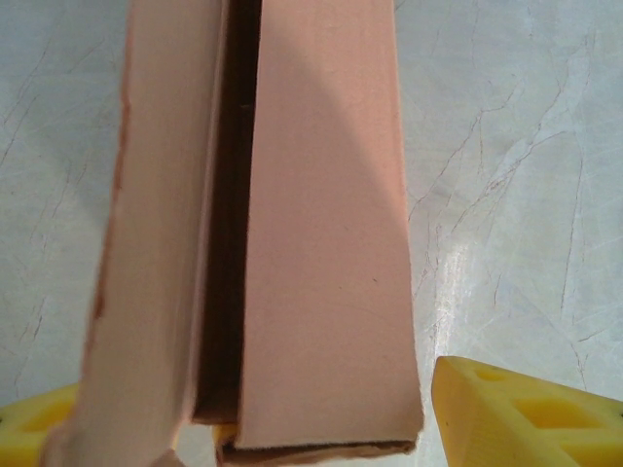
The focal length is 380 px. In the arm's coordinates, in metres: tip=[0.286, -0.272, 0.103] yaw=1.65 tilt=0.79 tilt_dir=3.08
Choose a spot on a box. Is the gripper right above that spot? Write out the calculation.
Box: pixel (321, 242)
Going straight down, the gripper lands at: (309, 379)
Error right in the picture ~ -0.001 m
Error up in the picture ~ 0.026 m
Picture right, in the arm's axes = (cos(yaw), sin(yaw)) = (cos(1.65), sin(1.65)) = (-0.079, 0.997)
Picture up, in the arm's axes = (-sin(yaw), cos(yaw)) = (-0.997, -0.079)
Move = error right * picture right + error up * picture up = -0.001 * (-0.079, 0.997) + 0.026 * (-0.997, -0.079) = (-0.026, -0.003) m
Goal = tip + move = (0.286, -0.272) + (-0.026, -0.003) = (0.260, -0.275) m
Distance to move = sqrt((-0.026)**2 + (-0.003)**2) = 0.026 m
Lined up (within 0.02 m)? 0.026 >= 0.02, so no
